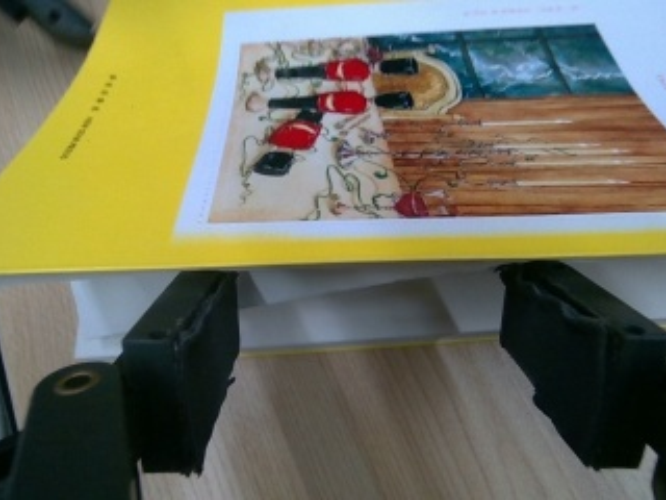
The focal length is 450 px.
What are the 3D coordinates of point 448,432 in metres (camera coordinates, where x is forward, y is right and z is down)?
(0.119, 0.030, 0.048)

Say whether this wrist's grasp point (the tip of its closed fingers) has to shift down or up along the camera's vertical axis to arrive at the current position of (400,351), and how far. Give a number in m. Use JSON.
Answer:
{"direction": "down", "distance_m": 0.021}

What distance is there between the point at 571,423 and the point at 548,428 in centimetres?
5.2

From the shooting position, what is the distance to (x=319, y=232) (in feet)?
0.323

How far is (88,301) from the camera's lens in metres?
0.130

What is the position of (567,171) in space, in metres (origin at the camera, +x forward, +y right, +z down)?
(0.107, 0.056, -0.019)

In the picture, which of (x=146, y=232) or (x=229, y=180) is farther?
(x=229, y=180)

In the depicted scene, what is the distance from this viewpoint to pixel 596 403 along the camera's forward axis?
2.67 inches

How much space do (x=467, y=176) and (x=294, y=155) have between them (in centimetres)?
4.2

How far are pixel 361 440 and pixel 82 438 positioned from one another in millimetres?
81

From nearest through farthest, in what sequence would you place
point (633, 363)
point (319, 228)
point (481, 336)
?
1. point (633, 363)
2. point (319, 228)
3. point (481, 336)

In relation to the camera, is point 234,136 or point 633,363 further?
point 234,136

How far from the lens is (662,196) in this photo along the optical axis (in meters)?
0.101

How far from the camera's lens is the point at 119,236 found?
81 mm

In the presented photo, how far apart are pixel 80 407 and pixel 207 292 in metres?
0.026

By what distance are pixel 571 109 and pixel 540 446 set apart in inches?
3.53

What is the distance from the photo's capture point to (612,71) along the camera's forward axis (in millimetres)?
129

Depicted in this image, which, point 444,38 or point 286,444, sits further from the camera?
point 444,38

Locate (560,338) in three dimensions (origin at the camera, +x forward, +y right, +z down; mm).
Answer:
(76, 38, 15)

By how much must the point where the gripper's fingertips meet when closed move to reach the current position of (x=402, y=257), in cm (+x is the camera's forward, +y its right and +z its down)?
(-1.8, 0.6, -0.5)

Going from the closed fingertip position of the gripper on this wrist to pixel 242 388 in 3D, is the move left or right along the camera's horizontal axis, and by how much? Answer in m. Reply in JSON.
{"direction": "left", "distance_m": 0.033}

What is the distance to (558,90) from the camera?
12.5 cm

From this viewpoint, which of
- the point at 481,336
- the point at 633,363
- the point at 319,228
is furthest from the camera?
the point at 481,336

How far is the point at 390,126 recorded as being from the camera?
0.119m

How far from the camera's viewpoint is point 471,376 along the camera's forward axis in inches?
4.86

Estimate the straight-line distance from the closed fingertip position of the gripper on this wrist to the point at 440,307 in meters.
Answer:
0.029

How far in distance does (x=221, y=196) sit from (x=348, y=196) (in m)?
0.030
